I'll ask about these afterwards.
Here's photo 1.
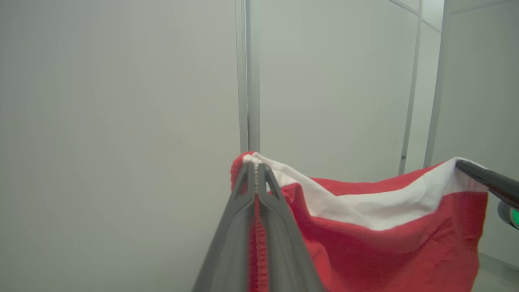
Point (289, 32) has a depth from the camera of 608 millimeters.
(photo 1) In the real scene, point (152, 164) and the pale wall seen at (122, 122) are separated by 118 millimeters, point to point.
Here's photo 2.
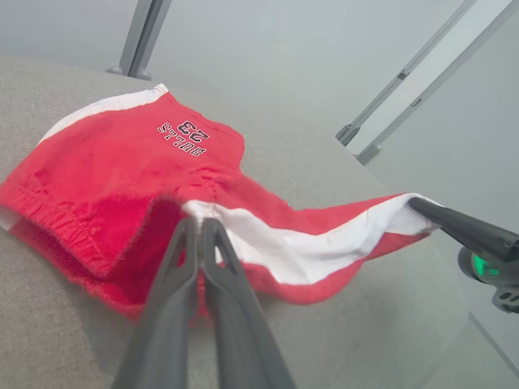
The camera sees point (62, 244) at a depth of 168 millimeters.
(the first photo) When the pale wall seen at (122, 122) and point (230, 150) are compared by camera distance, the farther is point (230, 150).
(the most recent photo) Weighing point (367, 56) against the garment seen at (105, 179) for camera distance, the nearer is the garment seen at (105, 179).
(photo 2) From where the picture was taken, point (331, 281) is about 210 millimeters away.
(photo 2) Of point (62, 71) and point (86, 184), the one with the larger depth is point (62, 71).
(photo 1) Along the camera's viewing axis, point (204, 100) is 524 millimeters out.
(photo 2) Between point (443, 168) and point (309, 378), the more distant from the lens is point (443, 168).
